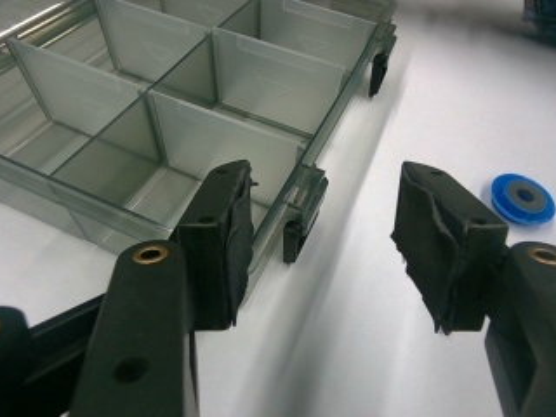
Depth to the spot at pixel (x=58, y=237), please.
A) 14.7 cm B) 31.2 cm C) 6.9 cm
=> A
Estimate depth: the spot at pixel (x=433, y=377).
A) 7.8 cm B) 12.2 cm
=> B
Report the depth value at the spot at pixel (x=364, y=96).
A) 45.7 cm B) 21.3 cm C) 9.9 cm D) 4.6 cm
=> B
